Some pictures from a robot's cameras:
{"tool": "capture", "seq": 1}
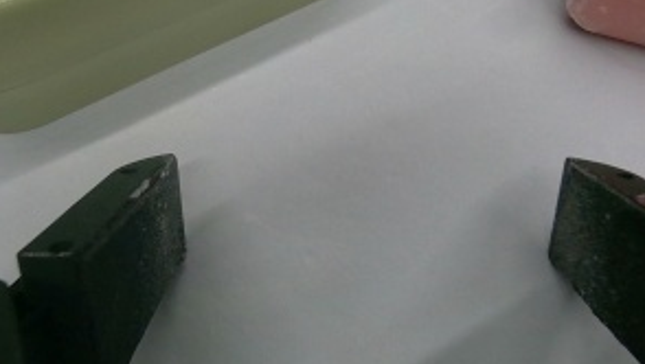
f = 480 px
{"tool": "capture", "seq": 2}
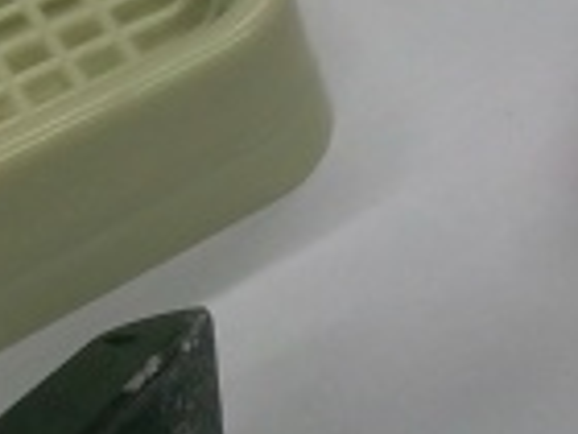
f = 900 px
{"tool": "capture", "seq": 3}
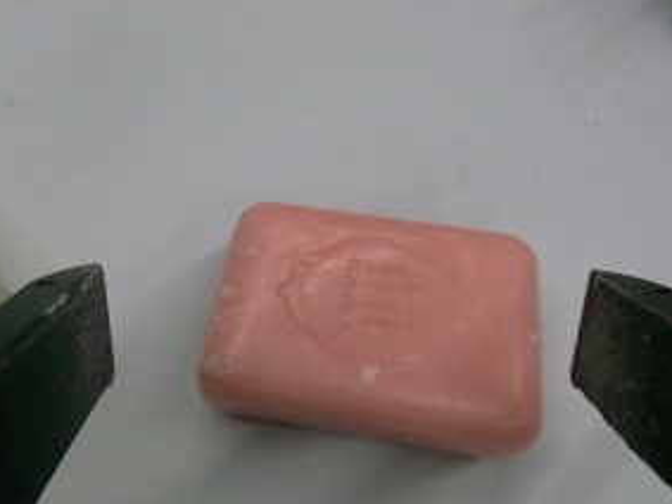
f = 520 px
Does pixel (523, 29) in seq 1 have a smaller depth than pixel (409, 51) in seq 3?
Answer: Yes.
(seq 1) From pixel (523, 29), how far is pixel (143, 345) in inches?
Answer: 4.8 inches.
